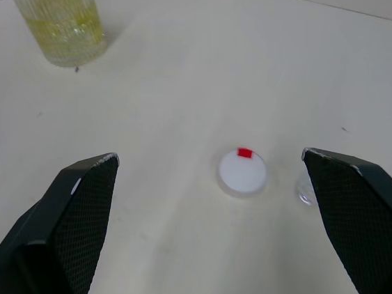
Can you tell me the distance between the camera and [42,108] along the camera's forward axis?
0.810 ft

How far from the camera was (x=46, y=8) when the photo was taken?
0.226 metres

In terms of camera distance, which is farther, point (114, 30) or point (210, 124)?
point (114, 30)

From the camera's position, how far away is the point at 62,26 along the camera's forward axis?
24.1 cm

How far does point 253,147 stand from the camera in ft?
0.755

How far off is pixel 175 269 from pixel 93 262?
115mm

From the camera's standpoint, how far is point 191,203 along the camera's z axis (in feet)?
0.666

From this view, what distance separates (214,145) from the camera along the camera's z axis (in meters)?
0.230

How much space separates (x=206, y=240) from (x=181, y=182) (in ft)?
0.152

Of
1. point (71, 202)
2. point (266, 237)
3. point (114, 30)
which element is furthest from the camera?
point (114, 30)

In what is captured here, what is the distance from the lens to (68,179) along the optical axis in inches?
2.70

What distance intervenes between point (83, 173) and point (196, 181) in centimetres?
14.6

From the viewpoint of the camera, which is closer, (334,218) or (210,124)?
(334,218)

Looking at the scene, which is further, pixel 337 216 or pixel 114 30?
pixel 114 30

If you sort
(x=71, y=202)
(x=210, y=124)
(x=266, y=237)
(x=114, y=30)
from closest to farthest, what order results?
(x=71, y=202)
(x=266, y=237)
(x=210, y=124)
(x=114, y=30)

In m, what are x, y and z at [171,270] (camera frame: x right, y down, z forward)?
(-0.016, 0.080, 0.178)

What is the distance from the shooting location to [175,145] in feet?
0.748

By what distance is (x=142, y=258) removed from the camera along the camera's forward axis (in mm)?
181

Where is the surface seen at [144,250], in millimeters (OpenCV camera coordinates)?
(-35, 69, 184)

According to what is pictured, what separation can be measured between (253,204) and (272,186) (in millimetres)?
22

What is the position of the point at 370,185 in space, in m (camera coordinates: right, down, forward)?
(0.043, 0.010, 0.069)

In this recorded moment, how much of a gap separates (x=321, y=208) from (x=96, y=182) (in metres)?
0.074

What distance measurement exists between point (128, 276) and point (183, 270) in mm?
36
